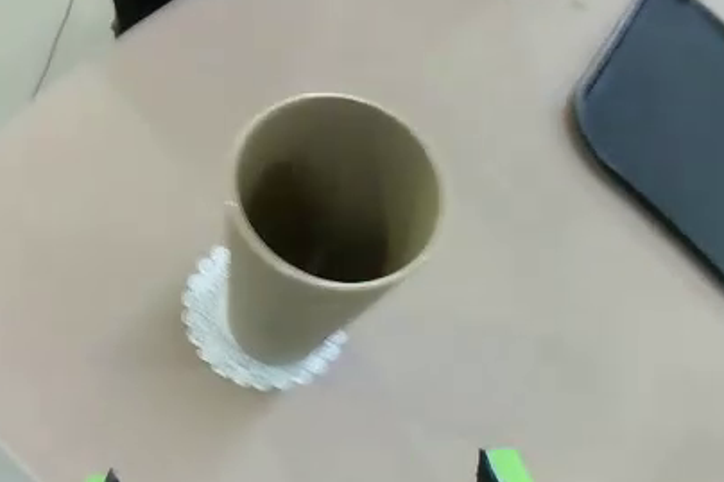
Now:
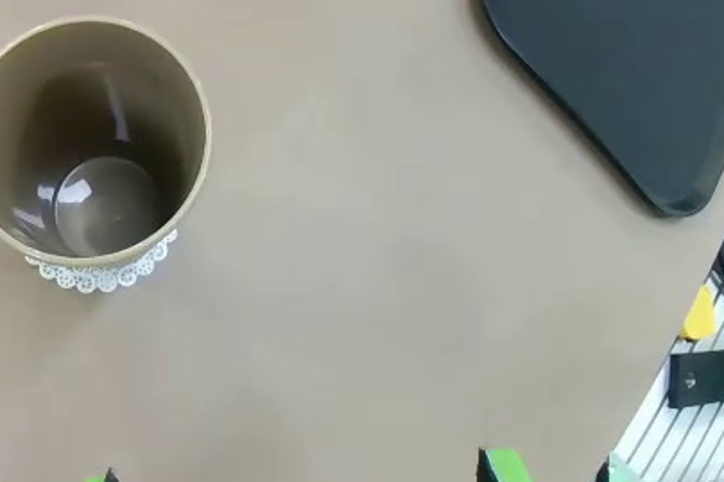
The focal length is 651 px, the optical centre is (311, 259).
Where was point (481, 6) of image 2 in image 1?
[578, 132]
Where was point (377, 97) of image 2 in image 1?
[505, 213]
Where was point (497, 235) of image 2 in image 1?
[617, 328]
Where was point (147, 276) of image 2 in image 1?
[320, 376]
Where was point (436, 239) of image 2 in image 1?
[568, 333]
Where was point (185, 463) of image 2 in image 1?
out of view
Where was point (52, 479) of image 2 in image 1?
out of view
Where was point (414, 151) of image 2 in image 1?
[541, 258]
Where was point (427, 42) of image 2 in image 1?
[538, 165]
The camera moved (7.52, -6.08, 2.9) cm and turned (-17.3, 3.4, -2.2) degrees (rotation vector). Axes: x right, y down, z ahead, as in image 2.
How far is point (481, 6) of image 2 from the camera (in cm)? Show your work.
Match in image 1: (578, 132)
Lens distortion: too large to triangulate
Depth by eye: about 43.3 cm
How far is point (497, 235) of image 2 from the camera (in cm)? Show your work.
Match in image 1: (617, 328)
Lens distortion: too large to triangulate
Depth by eye: about 41.8 cm
